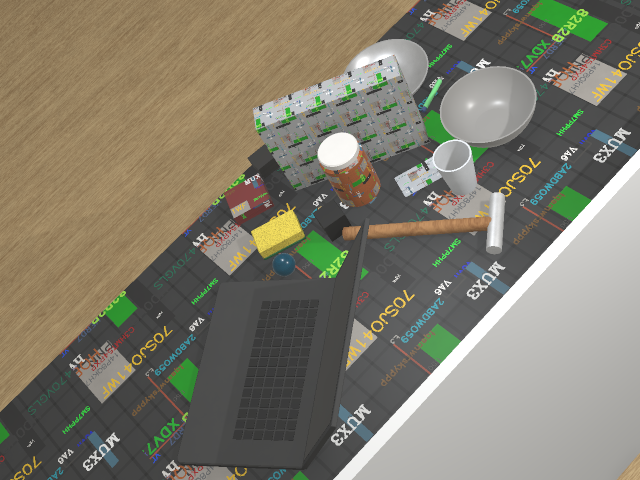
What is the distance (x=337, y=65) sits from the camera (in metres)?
2.983

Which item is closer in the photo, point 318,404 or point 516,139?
point 318,404

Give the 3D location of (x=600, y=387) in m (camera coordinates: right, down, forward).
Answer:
(0.490, 0.257, 1.729)

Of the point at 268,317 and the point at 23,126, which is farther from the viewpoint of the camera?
the point at 23,126

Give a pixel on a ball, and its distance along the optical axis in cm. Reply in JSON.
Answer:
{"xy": [283, 264], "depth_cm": 179.0}

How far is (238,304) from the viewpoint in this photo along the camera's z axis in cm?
181.2

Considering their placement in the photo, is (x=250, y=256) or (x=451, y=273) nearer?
(x=451, y=273)

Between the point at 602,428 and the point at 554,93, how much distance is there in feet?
2.055

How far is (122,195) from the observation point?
3.013m

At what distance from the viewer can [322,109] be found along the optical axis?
175.9 cm

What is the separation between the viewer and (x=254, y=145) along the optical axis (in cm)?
292.7

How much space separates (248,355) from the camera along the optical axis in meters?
1.743

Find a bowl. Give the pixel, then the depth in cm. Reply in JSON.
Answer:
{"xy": [488, 106], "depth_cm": 186.0}

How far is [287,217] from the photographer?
1858mm

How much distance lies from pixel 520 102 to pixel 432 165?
0.198 meters

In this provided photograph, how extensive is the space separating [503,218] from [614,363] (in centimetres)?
31.8

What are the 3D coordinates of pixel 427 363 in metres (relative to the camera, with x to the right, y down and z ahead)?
(0.176, 0.202, 1.622)

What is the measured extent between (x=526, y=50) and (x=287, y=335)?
72.2 cm

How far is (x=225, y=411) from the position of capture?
5.569 feet
